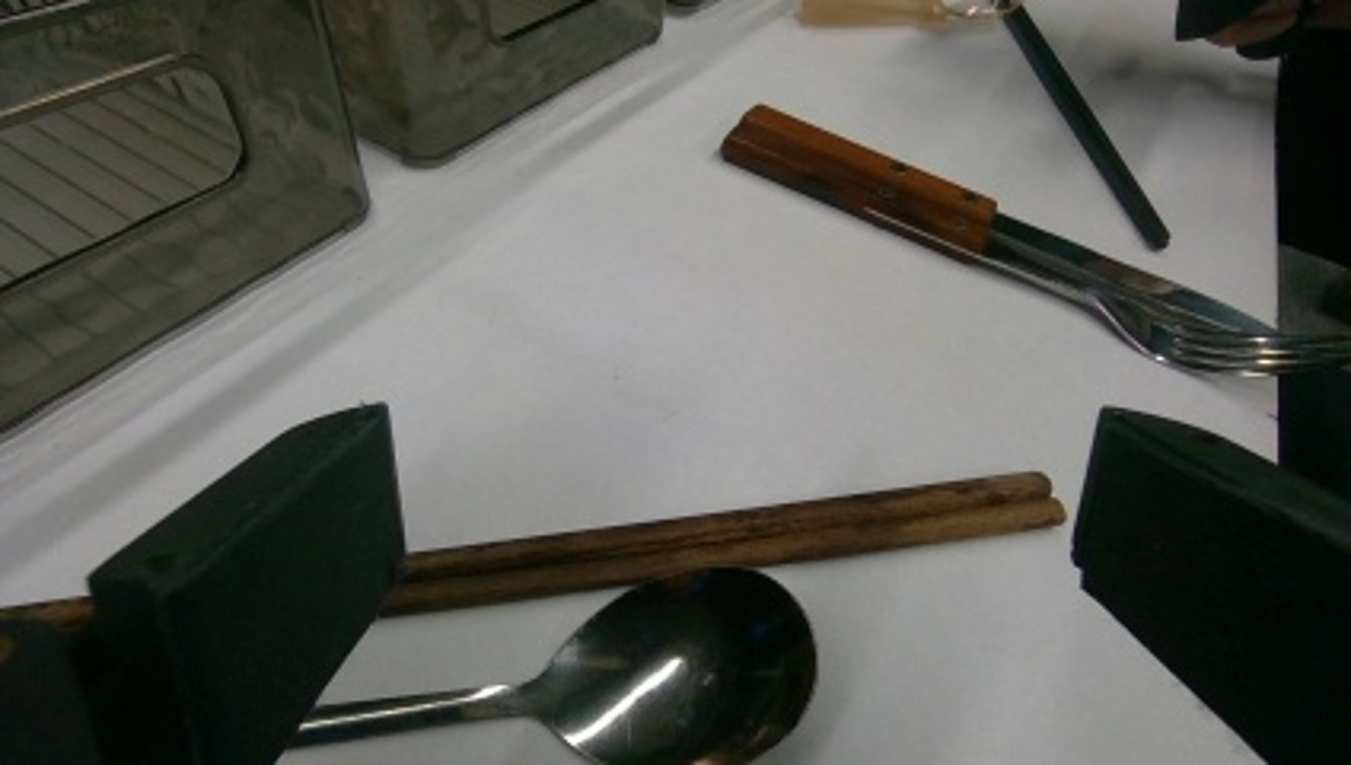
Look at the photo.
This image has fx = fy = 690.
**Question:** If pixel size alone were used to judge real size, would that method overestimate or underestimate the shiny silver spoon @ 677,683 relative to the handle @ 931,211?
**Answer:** Overestimate.

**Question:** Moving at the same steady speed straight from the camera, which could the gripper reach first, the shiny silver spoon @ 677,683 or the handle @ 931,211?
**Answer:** The shiny silver spoon.

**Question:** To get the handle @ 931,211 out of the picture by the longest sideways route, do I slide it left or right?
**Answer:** Left.

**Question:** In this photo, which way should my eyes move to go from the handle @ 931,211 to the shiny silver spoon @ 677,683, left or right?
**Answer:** Left.

